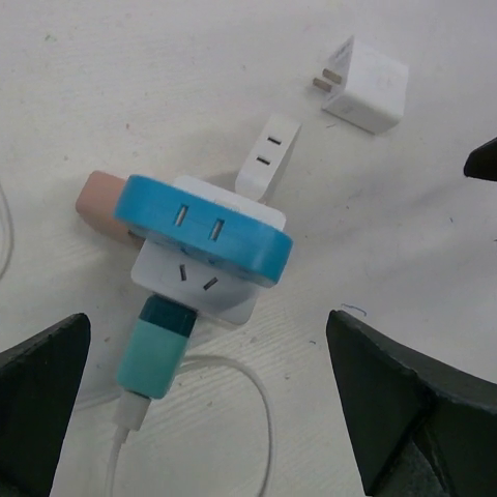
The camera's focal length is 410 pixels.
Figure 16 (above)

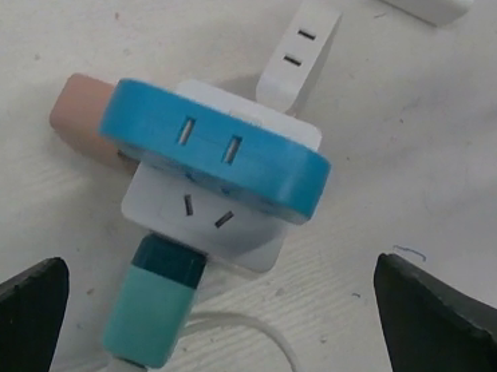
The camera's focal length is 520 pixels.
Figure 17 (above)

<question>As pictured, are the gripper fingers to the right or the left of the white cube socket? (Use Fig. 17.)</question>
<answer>Right</answer>
